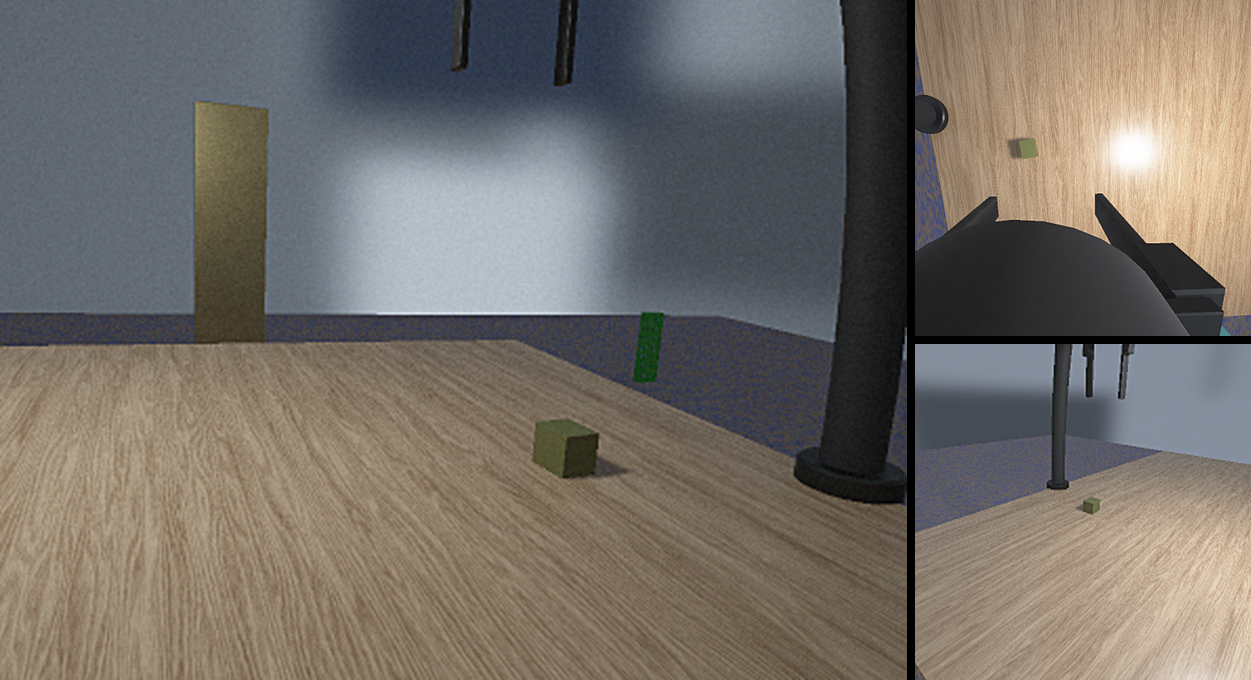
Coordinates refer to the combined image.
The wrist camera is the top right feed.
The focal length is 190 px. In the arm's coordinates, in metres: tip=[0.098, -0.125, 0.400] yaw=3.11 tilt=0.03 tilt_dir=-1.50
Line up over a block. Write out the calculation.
Block: pixel (1028, 148)
Spot straight below the gripper: (1052, 166)
Offset right in the image ≈ -0.057 m
Offset up in the image ≈ 0.048 m
Image right, in the arm's axes = (cos(yaw), sin(yaw)) = (cos(3.11), sin(3.11)) = (-1.000, 0.032)
Image up, in the arm's axes = (-sin(yaw), cos(yaw)) = (-0.032, -1.000)
Move = offset right * image right + offset up * image up = -0.057 * (-1.000, 0.032) + 0.048 * (-0.032, -1.000) = (0.055, -0.050) m
Target = tip + move = (0.098, -0.125) + (0.055, -0.050) = (0.153, -0.175) m
Distance to move = sqrt(0.055^2 + (-0.050)^2) = 0.074 m
Lined up before the move (within 0.02 m)? 0.074 >= 0.02, so no
